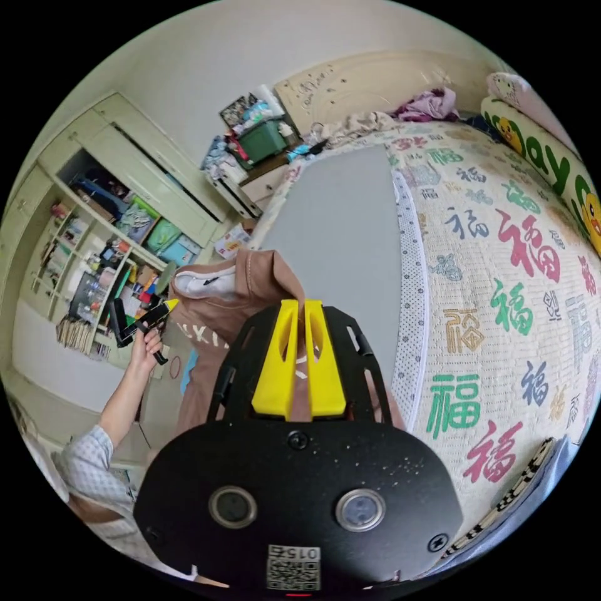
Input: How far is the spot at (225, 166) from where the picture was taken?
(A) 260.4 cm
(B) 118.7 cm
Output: (B)
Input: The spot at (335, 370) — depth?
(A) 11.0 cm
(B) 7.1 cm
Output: (B)
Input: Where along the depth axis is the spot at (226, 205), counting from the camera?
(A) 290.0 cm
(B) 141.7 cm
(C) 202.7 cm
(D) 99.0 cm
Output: (C)
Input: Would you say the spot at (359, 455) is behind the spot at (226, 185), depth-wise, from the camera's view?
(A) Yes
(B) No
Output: (B)
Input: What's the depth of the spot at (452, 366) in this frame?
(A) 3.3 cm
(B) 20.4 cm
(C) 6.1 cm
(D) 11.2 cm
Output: (B)
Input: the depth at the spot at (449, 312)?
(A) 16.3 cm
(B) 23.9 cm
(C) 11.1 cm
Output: (B)
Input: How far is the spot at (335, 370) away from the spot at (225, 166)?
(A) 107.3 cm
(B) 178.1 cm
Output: (B)
